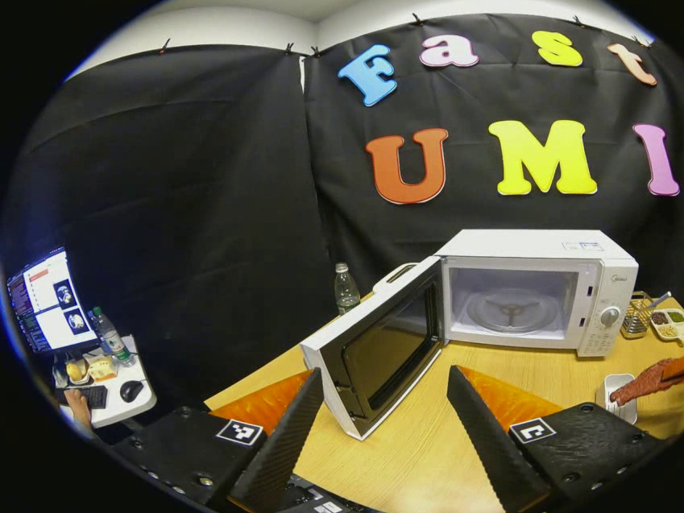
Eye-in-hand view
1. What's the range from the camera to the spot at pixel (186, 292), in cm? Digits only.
81.9
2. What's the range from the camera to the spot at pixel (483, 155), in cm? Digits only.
67.4
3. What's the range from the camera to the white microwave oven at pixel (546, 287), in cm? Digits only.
50.3
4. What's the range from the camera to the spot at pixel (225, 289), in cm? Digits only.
88.3
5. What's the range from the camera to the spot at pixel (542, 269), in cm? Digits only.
34.9
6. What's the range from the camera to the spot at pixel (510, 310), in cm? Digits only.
50.7
